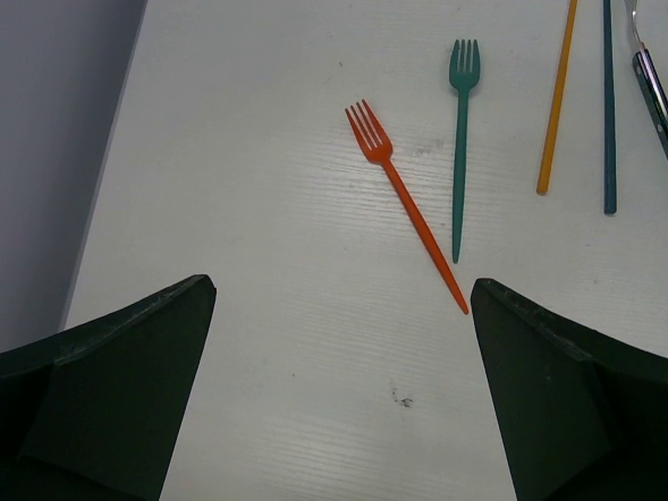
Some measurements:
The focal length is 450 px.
Prompt: Would a rule saying the gripper must be to the right of the orange fork at 412,212, in the camera's view, be satisfied?
Response: no

Prompt: With pixel x growing to the right, is the orange fork at 412,212's x-coordinate larger or smaller than the gripper's in the camera image?
Response: larger

